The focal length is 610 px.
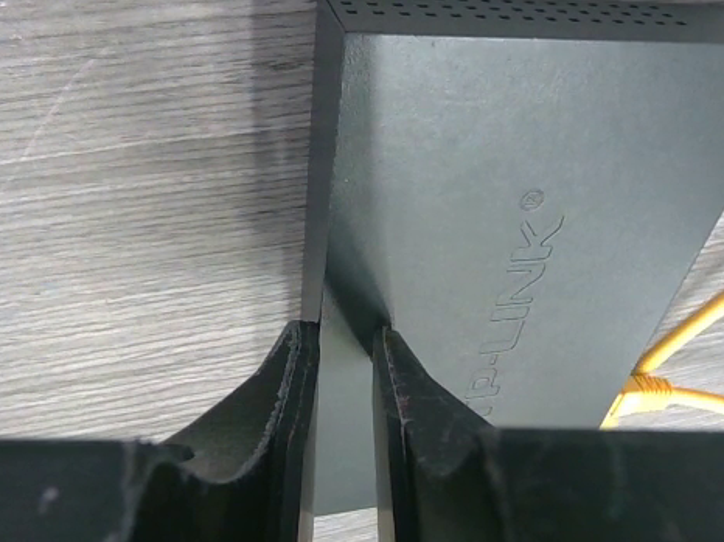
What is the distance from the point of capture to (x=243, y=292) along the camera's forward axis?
0.163 meters

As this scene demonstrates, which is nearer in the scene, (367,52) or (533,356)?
(367,52)

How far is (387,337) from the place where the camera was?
5.13 inches

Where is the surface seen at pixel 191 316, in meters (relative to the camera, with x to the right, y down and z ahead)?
(-0.046, 0.012, 0.165)

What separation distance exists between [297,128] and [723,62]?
0.086m

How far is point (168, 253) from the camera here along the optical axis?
0.150 metres

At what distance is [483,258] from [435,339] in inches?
1.05

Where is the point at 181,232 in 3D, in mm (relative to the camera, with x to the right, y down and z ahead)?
(-44, -9, 147)

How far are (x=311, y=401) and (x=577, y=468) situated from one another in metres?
0.073

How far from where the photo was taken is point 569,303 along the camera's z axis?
154mm

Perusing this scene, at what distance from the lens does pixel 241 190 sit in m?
0.143

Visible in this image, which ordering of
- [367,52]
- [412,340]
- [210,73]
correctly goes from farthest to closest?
[412,340]
[210,73]
[367,52]

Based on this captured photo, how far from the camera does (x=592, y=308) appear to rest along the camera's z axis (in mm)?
158

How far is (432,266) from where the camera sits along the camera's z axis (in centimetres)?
13.7

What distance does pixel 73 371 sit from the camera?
0.168 metres

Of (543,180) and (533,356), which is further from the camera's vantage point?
(533,356)

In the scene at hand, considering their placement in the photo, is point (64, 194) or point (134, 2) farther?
point (64, 194)

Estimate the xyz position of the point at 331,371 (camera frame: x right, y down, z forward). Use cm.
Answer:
(-0.8, 2.5, 15.5)

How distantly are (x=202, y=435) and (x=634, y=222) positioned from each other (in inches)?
4.23

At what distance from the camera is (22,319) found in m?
0.153

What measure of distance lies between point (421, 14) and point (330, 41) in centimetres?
1.8

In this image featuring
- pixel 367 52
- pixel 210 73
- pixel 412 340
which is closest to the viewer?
pixel 367 52

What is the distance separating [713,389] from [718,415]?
0.024 meters
